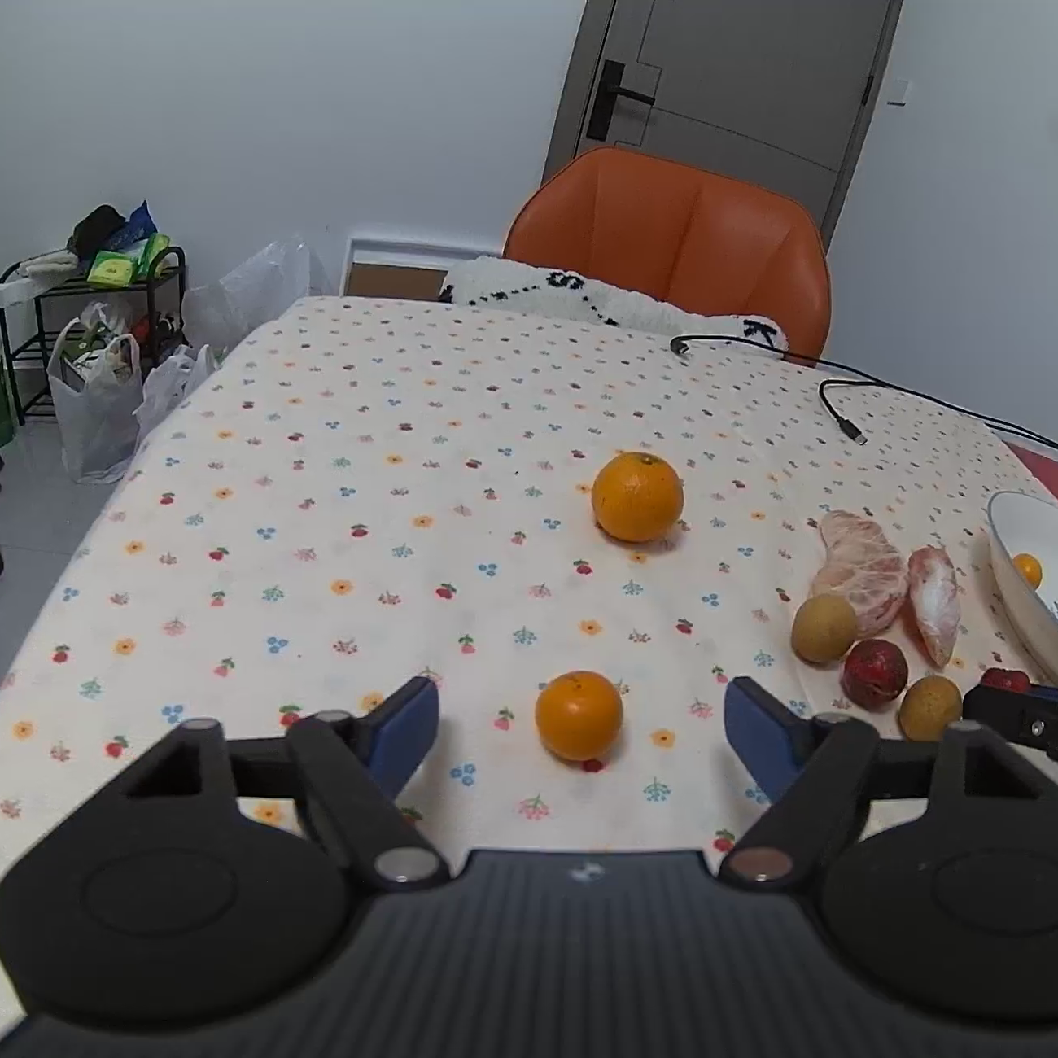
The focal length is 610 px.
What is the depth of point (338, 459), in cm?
26.0
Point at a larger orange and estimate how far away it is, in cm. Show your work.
Pixel: (634, 490)
Edges: (592, 497), (683, 497)
Span in the image = 683 − 592 = 91 px
Actual span ≈ 3.8 cm
Depth = focal length × actual span / span in the image = 610 × 3.8 / 91 = 25.5 cm
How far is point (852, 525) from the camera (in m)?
0.290
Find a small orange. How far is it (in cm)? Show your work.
Pixel: (580, 706)
Edges: (535, 716), (622, 716)
Span in the image = 622 − 535 = 87 px
Actual span ≈ 2.4 cm
Depth = focal length × actual span / span in the image = 610 × 2.4 / 87 = 16.8 cm
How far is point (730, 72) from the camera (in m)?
1.247
